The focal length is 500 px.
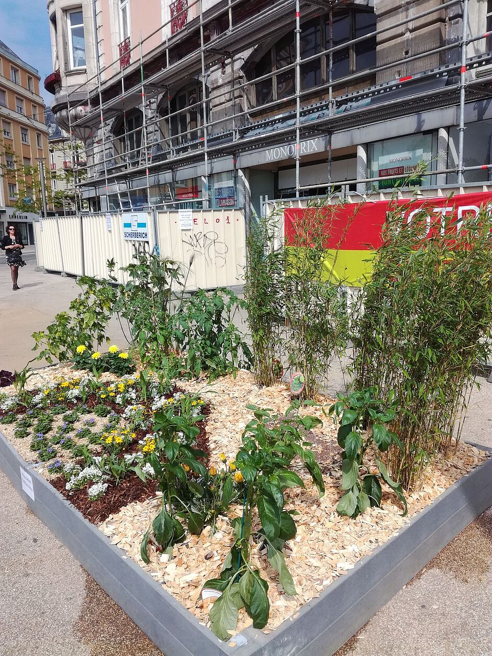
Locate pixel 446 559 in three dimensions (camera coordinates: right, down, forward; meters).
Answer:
(1.09, 1.26, 2.73)

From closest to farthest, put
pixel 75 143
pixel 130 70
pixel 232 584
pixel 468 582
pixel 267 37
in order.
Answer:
pixel 232 584 → pixel 468 582 → pixel 267 37 → pixel 130 70 → pixel 75 143

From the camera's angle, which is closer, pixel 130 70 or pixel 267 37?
pixel 267 37

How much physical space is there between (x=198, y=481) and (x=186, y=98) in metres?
16.9

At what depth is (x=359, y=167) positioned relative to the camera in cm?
1023

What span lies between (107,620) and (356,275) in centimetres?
582

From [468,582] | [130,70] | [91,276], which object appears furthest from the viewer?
[130,70]

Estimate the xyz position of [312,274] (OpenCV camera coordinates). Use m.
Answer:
(0.52, -0.41, 3.91)

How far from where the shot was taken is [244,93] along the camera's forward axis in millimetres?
13625

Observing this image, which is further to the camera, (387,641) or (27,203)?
(27,203)

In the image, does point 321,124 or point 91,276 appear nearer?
point 321,124

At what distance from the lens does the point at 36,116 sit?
183ft

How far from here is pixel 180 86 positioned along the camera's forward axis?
17016mm

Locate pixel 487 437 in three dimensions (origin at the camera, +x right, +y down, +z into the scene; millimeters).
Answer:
(1992, 900, 4133)

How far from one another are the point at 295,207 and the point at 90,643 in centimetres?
693

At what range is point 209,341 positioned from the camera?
490 centimetres

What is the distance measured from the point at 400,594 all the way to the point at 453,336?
133 cm

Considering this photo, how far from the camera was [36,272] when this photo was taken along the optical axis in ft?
62.8

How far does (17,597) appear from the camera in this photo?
2.53 metres

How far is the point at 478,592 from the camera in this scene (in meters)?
2.48

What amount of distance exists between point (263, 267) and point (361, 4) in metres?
8.72

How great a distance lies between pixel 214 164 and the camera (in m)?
14.6

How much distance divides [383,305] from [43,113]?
64.6 metres
